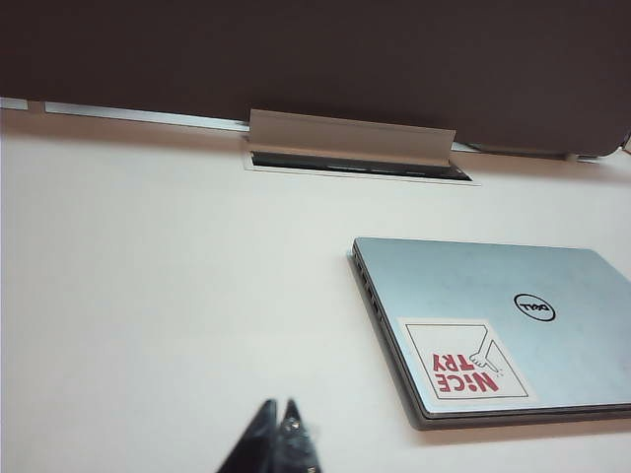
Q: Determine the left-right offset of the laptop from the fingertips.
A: 161 mm to the right
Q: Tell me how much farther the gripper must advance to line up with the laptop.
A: 256 mm
